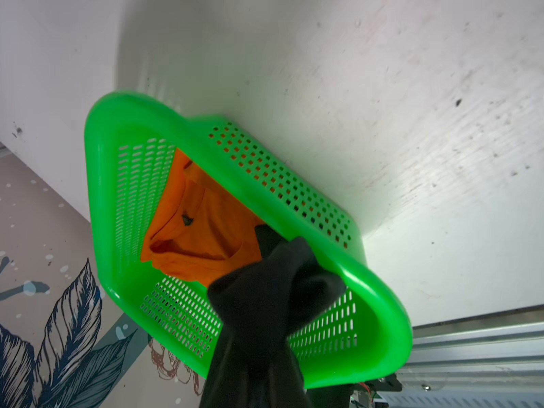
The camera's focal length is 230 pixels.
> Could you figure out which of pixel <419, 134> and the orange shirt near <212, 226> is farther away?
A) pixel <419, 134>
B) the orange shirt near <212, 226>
B)
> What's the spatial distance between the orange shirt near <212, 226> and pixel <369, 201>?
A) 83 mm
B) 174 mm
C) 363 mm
B)
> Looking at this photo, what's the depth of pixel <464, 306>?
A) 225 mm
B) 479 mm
A)
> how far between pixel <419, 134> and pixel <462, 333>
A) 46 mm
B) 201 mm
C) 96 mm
B)
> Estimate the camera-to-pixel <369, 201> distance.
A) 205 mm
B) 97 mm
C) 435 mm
A)
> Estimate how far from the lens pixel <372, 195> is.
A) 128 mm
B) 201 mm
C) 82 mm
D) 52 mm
B)
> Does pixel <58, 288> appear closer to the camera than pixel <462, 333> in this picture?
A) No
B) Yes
A)
